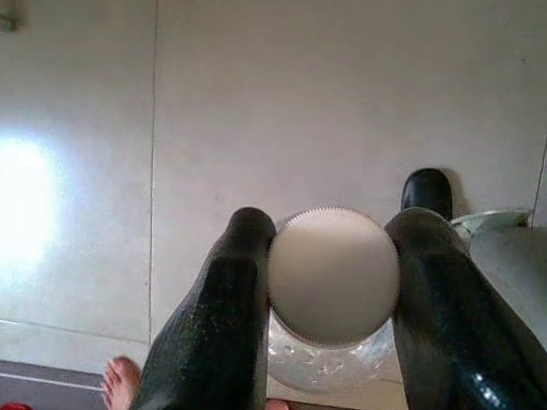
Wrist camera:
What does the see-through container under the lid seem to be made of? Clear plastic or glass
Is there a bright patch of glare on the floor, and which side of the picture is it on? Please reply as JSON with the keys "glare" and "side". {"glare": true, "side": "left"}
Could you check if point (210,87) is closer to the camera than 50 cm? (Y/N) N
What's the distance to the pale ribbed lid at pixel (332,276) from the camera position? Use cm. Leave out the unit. 8
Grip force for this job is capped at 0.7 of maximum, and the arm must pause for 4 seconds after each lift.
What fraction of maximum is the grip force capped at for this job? 0.7 of maximum
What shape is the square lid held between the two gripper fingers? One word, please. Round
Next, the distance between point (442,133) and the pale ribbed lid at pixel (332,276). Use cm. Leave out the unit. 59
